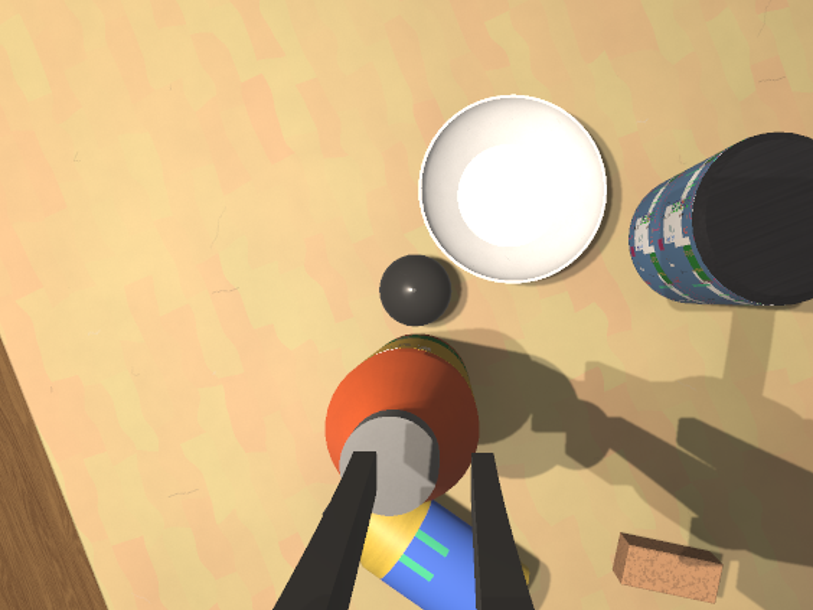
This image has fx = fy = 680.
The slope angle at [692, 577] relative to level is 0°.
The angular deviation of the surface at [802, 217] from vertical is 90°.
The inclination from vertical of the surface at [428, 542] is 62°.
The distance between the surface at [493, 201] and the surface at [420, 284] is 71mm.
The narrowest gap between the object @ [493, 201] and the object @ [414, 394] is 40mm.
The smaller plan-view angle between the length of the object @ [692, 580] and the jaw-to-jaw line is 11°.
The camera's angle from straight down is 4°.
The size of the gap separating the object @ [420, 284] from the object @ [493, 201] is 7mm.
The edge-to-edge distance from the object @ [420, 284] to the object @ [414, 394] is 5mm.
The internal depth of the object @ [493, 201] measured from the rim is 23mm.
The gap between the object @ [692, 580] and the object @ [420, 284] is 164mm.
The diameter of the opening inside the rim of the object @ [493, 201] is 98mm.
